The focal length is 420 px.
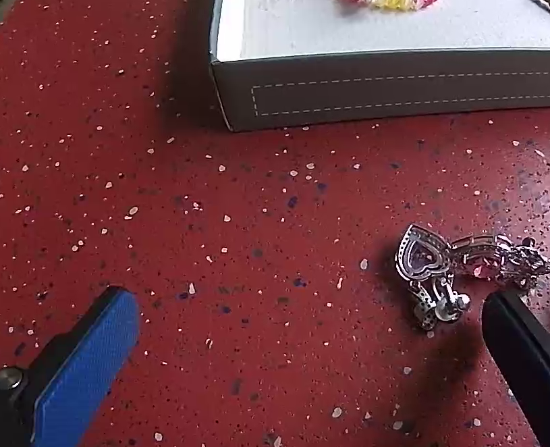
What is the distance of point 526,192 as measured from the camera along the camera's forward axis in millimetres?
134

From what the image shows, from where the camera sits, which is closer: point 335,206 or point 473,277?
point 473,277

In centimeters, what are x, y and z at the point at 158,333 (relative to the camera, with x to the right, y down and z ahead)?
(-3.8, 3.6, 12.8)

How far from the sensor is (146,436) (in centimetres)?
11.2

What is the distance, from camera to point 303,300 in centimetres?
12.7

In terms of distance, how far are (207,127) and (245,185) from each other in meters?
0.03

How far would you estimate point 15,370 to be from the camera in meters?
0.07

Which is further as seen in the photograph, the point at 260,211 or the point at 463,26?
the point at 463,26

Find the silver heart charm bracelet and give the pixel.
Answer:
(466, 267)

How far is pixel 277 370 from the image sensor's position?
11.8 cm

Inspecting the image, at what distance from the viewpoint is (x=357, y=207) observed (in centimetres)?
14.0

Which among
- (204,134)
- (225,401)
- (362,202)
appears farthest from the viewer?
(204,134)

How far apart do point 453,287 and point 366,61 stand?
0.260 ft

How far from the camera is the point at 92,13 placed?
233mm

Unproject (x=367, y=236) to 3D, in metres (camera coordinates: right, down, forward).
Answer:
(0.030, 0.005, 0.135)

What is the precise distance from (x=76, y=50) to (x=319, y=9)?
144 millimetres

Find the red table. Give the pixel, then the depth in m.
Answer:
(170, 182), 0.155 m

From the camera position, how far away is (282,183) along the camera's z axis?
0.15 meters

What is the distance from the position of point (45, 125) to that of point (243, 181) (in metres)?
0.11
